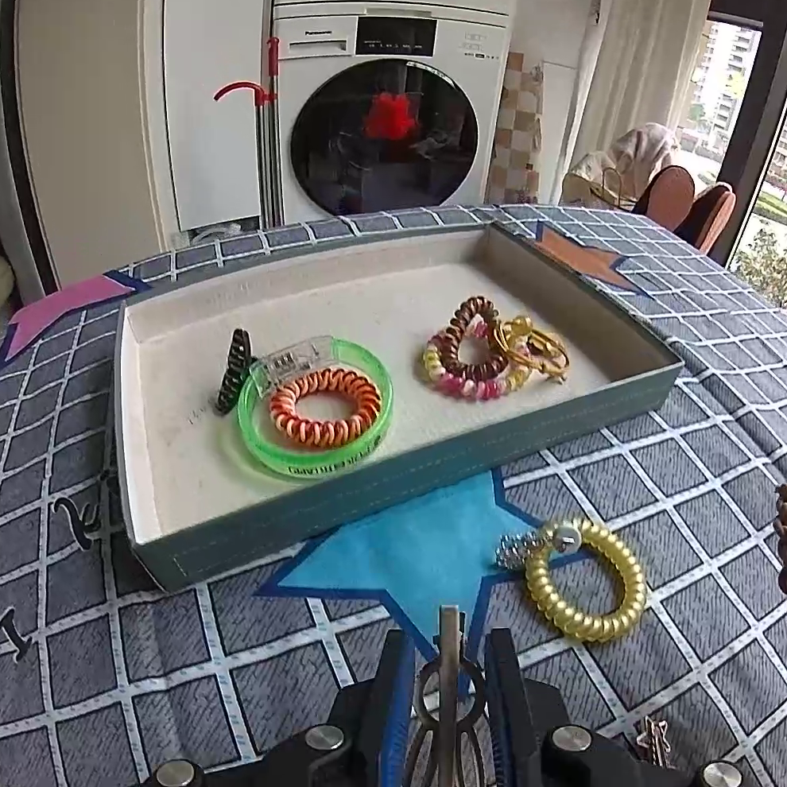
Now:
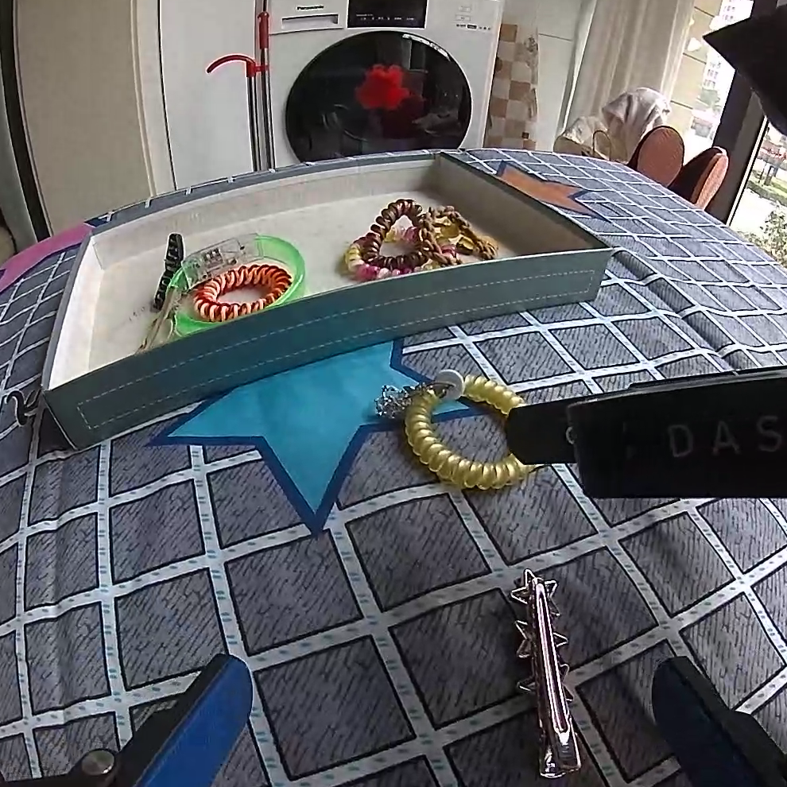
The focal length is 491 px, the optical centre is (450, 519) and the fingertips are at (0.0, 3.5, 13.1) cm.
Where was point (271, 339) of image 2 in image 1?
[381, 485]
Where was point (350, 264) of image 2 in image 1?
[431, 371]
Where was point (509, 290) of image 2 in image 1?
[597, 416]
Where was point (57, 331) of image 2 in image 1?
[116, 439]
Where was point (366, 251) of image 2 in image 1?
[445, 357]
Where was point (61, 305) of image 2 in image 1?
[107, 397]
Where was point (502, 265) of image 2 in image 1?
[595, 396]
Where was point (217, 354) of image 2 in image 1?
[326, 504]
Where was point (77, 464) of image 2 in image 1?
[173, 612]
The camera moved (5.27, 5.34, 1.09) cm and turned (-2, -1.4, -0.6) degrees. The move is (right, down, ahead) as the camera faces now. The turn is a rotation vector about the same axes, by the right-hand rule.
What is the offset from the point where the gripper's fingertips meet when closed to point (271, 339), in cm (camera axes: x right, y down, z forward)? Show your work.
Same point in image 1: (381, 485)
Lens distortion: too large to triangulate
Estimated depth: about 18.4 cm
Right of the camera: about -7.4 cm
Down from the camera: about -7.5 cm
Offset = (right, down, depth) - fingertips = (-7.4, -7.5, 18.4) - (0.0, 3.5, 13.1) = (-7.4, -11.0, 5.3) cm
Between the fingers? no
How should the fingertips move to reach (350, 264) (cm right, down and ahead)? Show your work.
Same point in image 1: (431, 371)
Lens distortion: too large to triangulate
Estimated depth: about 24.3 cm
Right of the camera: about -5.6 cm
Down from the camera: about -14.2 cm
Offset = (right, down, depth) - fingertips = (-5.6, -14.2, 24.3) - (0.0, 3.5, 13.1) = (-5.6, -17.7, 11.2) cm
Between the fingers? no
